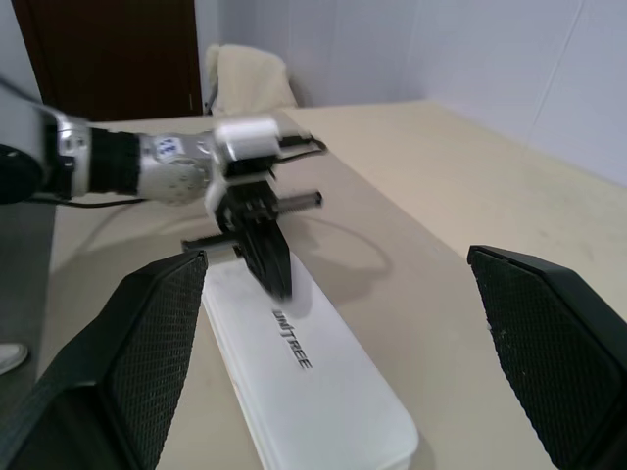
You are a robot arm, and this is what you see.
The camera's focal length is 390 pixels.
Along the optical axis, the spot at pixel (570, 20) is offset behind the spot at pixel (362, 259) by 29.0 centimetres.
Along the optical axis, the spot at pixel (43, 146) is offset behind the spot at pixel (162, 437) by 22.3 centimetres.
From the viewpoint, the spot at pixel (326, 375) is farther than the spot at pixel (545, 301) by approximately 19.8 centimetres.
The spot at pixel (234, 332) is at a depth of 29.1 centimetres.
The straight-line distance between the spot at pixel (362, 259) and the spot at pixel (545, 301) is 33.8 centimetres.
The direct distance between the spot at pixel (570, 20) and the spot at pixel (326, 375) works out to 80.3 centimetres.
